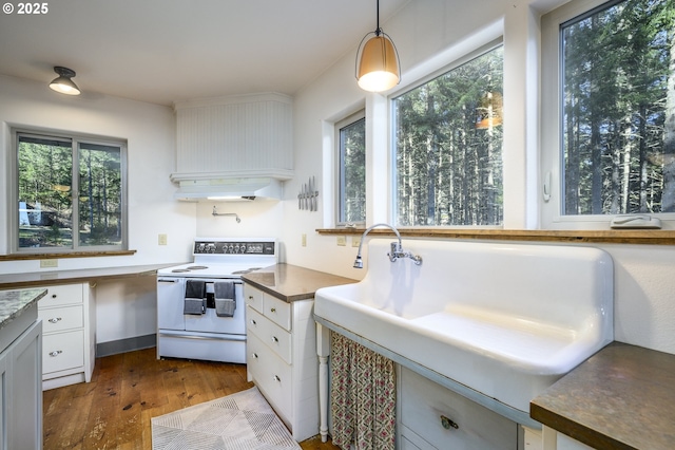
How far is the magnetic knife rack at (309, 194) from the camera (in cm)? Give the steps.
Opposite edges: (312, 176), (309, 211)
True size ≈ 30.3 cm
Size in the image = sqrt((312 - 309)^2 + (211 - 176)^2) = 35 px
Focal length ≈ 300 px
Depth = focal length * true size / size in the image = 300 * 30.3 / 35 = 259.7 cm
